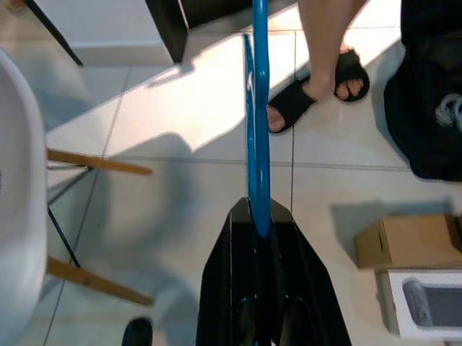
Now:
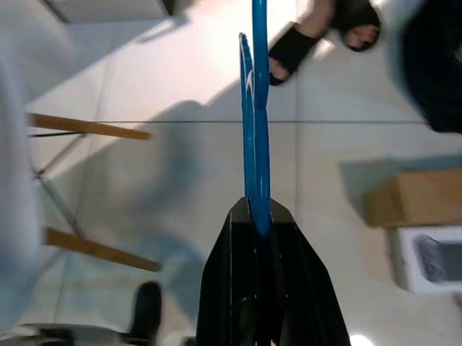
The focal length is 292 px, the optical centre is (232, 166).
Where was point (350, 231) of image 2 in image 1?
[341, 272]
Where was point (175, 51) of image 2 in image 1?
[180, 95]
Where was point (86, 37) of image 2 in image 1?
[99, 79]
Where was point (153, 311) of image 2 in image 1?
out of view
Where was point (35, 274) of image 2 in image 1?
[36, 301]
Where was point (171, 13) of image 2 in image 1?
[179, 60]
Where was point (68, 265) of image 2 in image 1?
[60, 297]
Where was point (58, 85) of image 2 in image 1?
[68, 121]
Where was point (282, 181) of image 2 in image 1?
hidden
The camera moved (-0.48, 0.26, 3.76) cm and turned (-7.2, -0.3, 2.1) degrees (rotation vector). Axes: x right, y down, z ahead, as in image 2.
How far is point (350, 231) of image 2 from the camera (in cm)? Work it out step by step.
In image 1: (341, 272)
Lens distortion: small
Corrected for the turn = (341, 272) rotated by (7.2, 0.3, -2.1) degrees = (342, 228)
Parallax in x = 342 - 350 = -8 px, too small to triangulate
Depth ≈ 64.3 cm
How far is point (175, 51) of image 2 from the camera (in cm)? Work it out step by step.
In image 1: (180, 95)
Lens distortion: small
Corrected for the turn = (180, 95) rotated by (7.2, 0.3, -2.1) degrees = (176, 57)
Parallax in y = 57 - 51 = 6 px, too small to triangulate
Depth ≈ 86.0 cm
